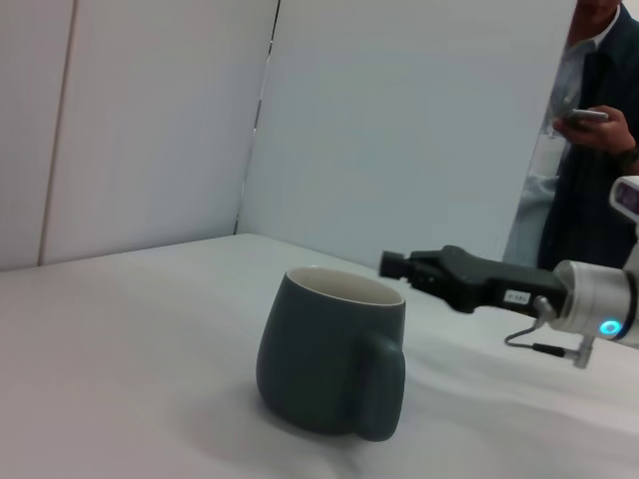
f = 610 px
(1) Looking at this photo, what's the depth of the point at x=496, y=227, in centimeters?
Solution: Maybe 80.9 centimeters.
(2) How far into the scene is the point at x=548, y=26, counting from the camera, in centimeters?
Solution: About 75.8 centimeters.
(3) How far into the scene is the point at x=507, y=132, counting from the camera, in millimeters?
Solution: The point at x=507, y=132 sits about 789 millimeters away.
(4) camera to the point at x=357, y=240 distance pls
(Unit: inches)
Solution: Its depth is about 34.6 inches.
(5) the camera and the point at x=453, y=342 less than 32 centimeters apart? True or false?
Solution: False
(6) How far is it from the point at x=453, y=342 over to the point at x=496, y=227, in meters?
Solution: Straight line: 0.253 meters.
